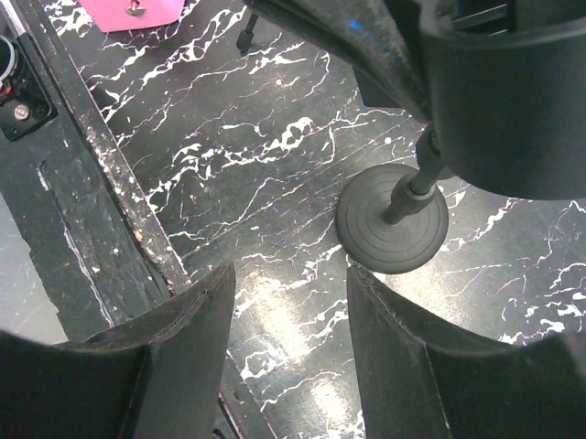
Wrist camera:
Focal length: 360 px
### After mirroring the image top-to-bottom, is the round-based stand @ (387, 249) on the left or right side?
Right.

### If the camera had to face the round-based stand @ (387, 249) squarely, which way would it rotate, left or right?
Right.

